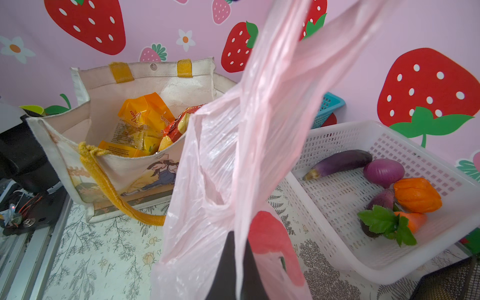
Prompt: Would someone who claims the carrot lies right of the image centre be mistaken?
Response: no

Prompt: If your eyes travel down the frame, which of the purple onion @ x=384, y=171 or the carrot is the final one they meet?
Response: the carrot

